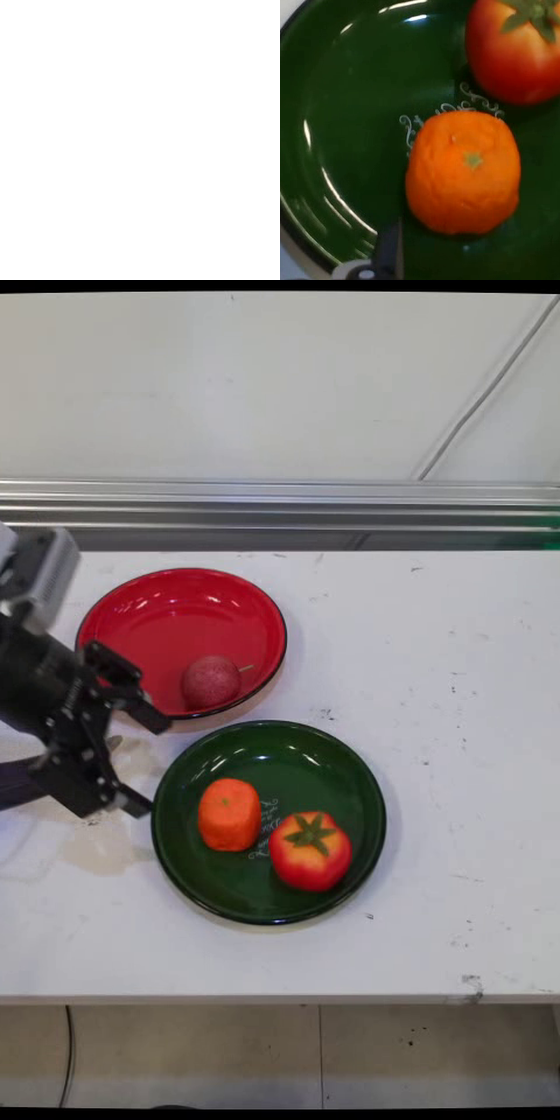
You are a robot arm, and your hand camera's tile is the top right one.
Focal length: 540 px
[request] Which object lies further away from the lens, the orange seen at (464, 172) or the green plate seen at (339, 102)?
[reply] green plate
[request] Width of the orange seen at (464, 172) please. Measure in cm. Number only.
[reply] 5.8
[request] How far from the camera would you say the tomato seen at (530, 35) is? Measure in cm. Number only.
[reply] 28.7
